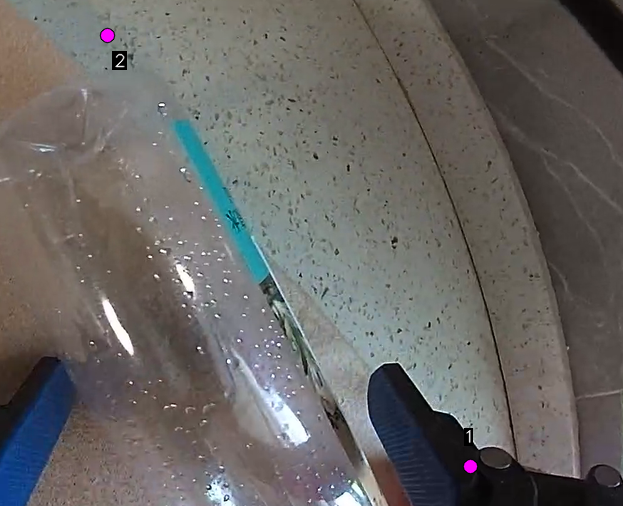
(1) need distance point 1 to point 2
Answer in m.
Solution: About 0.189 m.
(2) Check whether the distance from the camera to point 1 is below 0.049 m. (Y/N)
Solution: N
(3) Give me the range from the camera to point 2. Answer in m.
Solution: Looks like 0.150 m.
